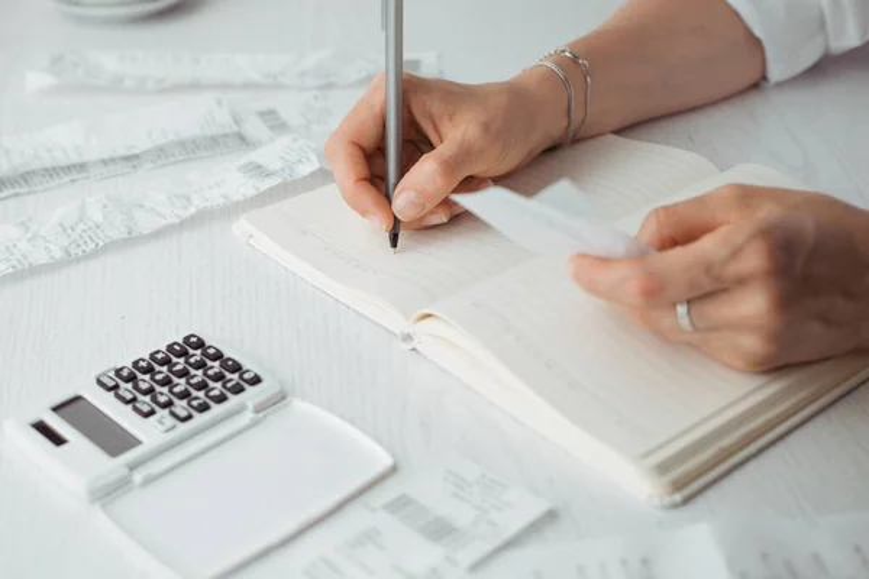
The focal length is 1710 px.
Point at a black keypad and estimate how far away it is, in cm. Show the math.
Position in the image: (178, 381)
Opposite edges: (103, 390), (255, 372)
Apparent span = √((255 - 103)² + (390 - 372)²) = 153 px
True span ≈ 5.9 cm
Distance from the camera = focal length × true span / apparent span = 1710 × 5.9 / 153 = 65.9 cm
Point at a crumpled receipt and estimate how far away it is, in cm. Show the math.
Position in the image: (213, 68)
Opposite edges: (25, 77), (439, 65)
Apparent span = √((439 - 25)² + (77 - 65)²) = 414 px
True span ≈ 22.7 cm
Distance from the camera = focal length × true span / apparent span = 1710 × 22.7 / 414 = 93.8 cm
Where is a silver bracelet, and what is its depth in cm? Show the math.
Position in the image: (571, 90)
Opposite edges: (565, 47), (584, 125)
Apparent span = √((584 - 565)² + (125 - 47)²) = 80 px
True span ≈ 4.0 cm
Distance from the camera = focal length × true span / apparent span = 1710 × 4.0 / 80 = 85.5 cm
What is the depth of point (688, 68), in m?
0.87
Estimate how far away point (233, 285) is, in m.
0.74
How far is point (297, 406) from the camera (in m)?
0.66
